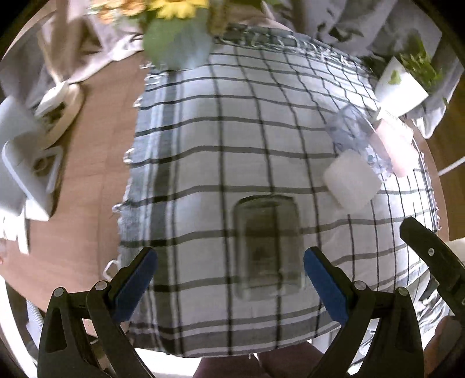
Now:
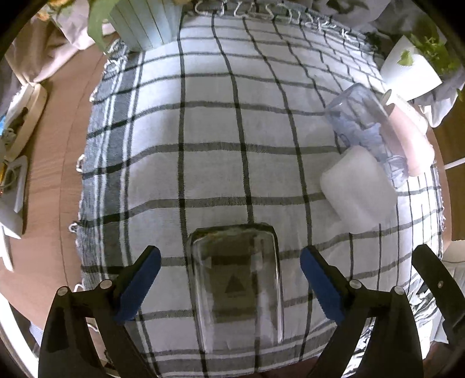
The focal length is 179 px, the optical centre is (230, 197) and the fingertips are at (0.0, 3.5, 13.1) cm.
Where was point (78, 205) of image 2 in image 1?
[122, 189]
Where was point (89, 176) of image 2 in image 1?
[138, 165]
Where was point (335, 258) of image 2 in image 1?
[339, 239]
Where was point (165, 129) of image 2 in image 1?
[207, 135]
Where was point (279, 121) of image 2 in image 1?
[292, 134]
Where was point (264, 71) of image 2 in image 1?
[279, 96]
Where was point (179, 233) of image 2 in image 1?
[219, 211]
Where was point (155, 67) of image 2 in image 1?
[194, 87]
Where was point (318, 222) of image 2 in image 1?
[323, 208]
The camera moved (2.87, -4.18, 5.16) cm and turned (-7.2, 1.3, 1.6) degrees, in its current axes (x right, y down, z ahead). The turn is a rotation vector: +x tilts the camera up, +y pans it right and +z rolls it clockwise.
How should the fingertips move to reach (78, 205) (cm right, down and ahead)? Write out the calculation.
Match in image 1: (122, 189)
Lens distortion: too large to triangulate
Depth ≈ 15.0 cm
Right of the camera ≈ -17.5 cm
Down from the camera ≈ 0.9 cm
Offset = (right, down, depth) - fingertips = (-17.5, 0.9, 15.0) - (0.0, 3.5, 13.1) = (-17.5, -2.6, 1.9) cm
Would the fingertips close on that exact spot? no
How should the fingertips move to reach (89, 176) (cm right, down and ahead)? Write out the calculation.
Match in image 1: (138, 165)
Lens distortion: too large to triangulate
Depth ≈ 15.2 cm
Right of the camera ≈ -15.7 cm
Down from the camera ≈ -2.4 cm
Offset = (right, down, depth) - fingertips = (-15.7, -2.4, 15.2) - (0.0, 3.5, 13.1) = (-15.7, -5.9, 2.1) cm
Would the fingertips close on that exact spot? no
